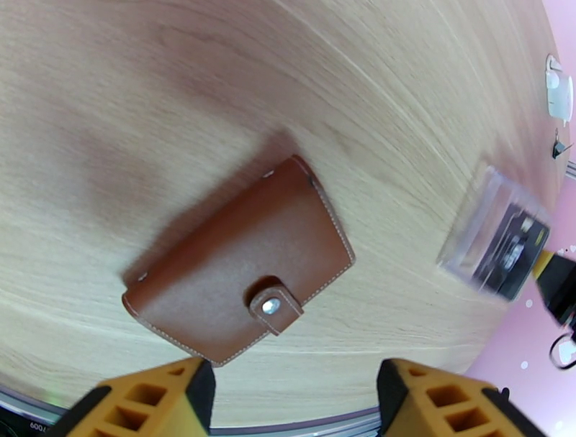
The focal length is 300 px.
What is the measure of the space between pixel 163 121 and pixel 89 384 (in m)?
0.162

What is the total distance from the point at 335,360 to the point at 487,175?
0.234 meters

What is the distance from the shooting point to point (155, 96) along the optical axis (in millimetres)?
104

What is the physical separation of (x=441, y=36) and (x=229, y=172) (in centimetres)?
17.4

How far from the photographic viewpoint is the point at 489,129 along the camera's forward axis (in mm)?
230

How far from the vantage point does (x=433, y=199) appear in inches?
8.59

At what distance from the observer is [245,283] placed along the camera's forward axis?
0.137 meters

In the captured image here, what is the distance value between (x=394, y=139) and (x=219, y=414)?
240mm

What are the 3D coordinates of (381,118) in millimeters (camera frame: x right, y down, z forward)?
(53, -62, 162)

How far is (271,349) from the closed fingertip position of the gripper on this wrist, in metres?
0.113

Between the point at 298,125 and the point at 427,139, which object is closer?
the point at 298,125

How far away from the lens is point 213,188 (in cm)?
13.3

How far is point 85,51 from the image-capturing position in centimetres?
8.0

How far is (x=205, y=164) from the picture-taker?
126mm

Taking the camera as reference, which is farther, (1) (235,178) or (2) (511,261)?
(2) (511,261)

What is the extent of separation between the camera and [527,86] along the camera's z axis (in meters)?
0.255

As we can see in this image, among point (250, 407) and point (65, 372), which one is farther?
point (250, 407)

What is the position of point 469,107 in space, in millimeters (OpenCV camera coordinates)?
(149, -97, 202)

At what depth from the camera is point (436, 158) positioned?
202 millimetres

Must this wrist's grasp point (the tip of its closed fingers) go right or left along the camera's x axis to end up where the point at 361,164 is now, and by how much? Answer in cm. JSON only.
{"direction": "right", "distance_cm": 3.9}

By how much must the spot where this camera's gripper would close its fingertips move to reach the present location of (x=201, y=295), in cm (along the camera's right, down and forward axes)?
(-4.2, -1.7, 3.9)

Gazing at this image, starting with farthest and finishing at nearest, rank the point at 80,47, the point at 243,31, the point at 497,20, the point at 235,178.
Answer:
the point at 497,20 → the point at 235,178 → the point at 243,31 → the point at 80,47

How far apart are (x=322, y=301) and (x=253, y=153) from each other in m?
0.112

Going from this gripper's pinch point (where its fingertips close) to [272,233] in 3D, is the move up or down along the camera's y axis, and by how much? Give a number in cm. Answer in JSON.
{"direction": "up", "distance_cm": 4.4}

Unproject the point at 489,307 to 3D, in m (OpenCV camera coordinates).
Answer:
(0.389, 0.161, 0.473)

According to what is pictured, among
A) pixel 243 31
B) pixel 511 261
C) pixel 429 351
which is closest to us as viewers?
pixel 243 31

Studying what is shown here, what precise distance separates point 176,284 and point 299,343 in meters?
0.118
